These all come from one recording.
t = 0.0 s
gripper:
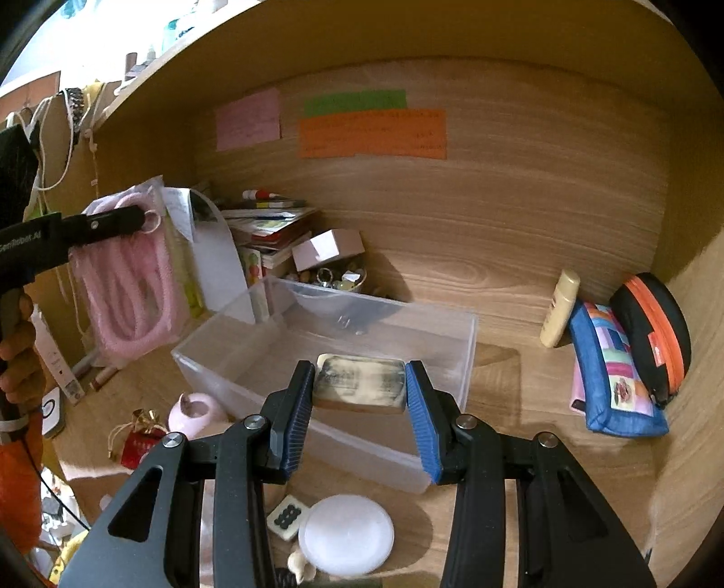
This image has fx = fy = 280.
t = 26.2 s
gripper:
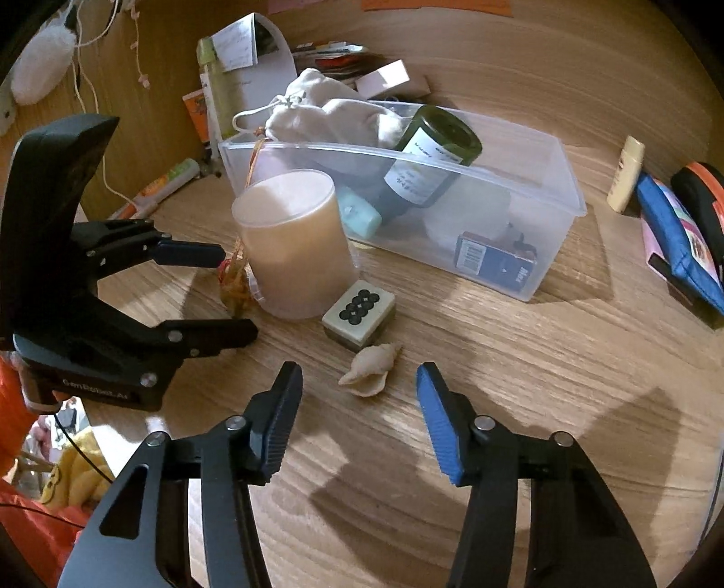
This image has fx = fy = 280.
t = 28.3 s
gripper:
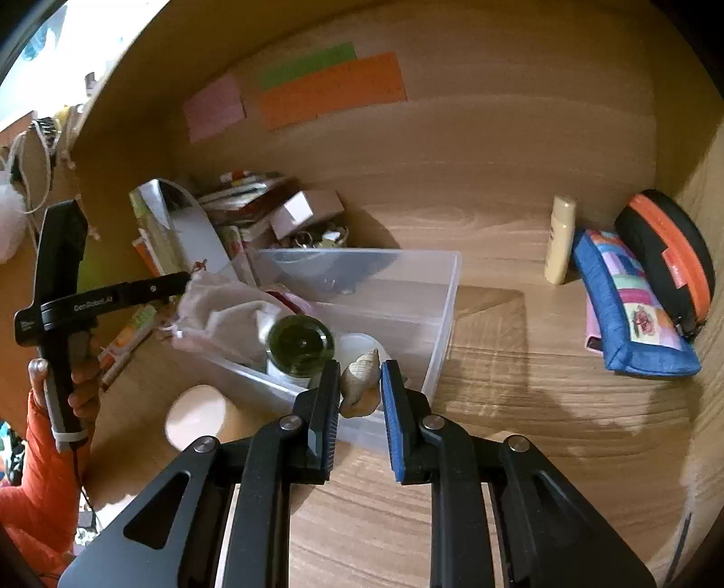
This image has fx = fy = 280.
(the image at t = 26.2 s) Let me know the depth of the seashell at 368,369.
12.1 centimetres
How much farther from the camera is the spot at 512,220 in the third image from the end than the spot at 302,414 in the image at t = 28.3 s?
20.9 centimetres
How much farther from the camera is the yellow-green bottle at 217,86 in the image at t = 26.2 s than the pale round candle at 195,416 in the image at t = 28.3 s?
11.2 centimetres
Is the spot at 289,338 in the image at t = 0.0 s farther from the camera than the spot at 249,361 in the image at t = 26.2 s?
Yes
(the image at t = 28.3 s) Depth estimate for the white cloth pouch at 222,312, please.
18.4 centimetres
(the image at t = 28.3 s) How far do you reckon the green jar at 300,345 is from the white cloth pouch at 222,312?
7.0 centimetres
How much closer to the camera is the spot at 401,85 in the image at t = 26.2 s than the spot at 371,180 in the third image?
8.3 centimetres
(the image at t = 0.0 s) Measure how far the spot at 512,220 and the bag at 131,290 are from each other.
38.7 centimetres
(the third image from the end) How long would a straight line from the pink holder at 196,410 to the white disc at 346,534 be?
17.2 centimetres
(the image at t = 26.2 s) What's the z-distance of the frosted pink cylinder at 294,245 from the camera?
11.8 centimetres
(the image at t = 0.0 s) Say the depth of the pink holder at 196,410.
21.7 centimetres
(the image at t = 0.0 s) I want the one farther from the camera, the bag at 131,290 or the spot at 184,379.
The spot at 184,379
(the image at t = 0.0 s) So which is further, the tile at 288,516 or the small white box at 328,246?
The small white box
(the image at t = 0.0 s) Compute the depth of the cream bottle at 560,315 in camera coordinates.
27.0 centimetres
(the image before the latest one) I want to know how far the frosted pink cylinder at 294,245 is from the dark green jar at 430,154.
7.9 centimetres
